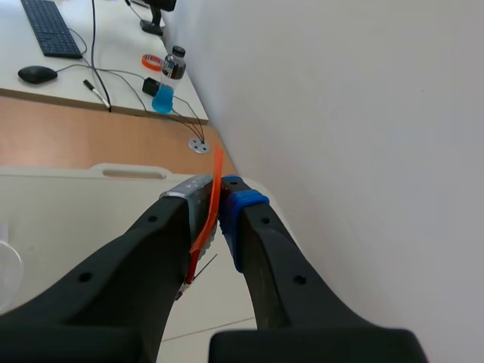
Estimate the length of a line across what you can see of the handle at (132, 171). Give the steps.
Actual span ≈ 13.2 cm
Edge pixels: (90, 169), (171, 174)
Span in pixels = sqrt((171 - 90)^2 + (174 - 169)^2) = 81 px
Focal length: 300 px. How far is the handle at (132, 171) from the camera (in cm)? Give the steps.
Depth = focal length * actual span / span in pixels = 300 * 13.2 / 81 = 48.9 cm
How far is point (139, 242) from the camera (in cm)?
7.6
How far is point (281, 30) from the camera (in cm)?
79.4
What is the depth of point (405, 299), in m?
0.526
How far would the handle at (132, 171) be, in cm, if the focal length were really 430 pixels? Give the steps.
Depth = focal length * actual span / span in pixels = 430 * 13.2 / 81 = 70.1 cm
